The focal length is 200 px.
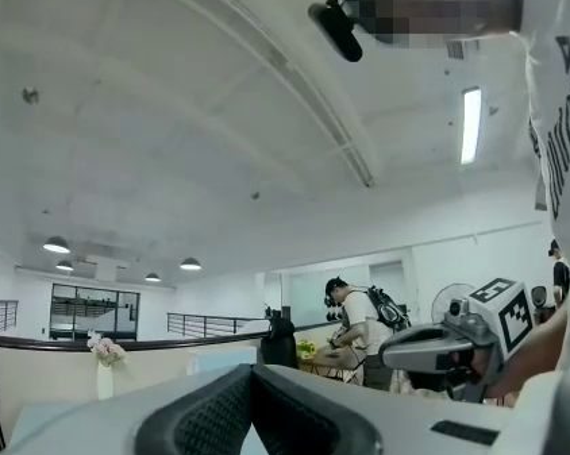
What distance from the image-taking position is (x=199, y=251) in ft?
18.978

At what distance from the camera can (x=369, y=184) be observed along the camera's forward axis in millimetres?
3664

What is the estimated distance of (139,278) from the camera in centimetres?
546.9

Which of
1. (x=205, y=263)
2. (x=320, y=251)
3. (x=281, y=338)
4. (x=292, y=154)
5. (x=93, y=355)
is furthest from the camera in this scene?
(x=205, y=263)

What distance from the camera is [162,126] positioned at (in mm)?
2392

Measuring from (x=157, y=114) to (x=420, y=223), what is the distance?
410.5 cm

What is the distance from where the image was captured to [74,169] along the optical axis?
2.395 metres

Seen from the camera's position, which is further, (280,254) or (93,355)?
(280,254)

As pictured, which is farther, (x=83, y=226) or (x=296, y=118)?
(x=83, y=226)

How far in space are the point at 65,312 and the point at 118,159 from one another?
212.36 inches

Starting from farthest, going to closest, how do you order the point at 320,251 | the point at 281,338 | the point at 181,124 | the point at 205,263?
the point at 205,263 → the point at 320,251 → the point at 181,124 → the point at 281,338

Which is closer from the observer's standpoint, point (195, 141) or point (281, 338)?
point (281, 338)

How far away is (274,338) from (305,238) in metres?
2.898

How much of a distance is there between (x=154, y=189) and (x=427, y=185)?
4.927 metres

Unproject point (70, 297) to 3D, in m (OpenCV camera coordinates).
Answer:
(-6.503, 1.903, 3.902)

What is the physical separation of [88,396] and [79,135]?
11.020 feet

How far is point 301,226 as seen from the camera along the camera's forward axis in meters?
4.282

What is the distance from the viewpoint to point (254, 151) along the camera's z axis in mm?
3065

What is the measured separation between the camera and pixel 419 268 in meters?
2.983

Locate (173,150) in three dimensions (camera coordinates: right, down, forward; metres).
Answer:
(-1.659, -1.251, 2.821)

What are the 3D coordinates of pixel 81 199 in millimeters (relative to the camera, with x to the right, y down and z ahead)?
(-4098, -791, 2998)

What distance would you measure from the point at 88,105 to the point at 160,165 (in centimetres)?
146.2

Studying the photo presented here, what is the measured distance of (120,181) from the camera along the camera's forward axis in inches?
121.96
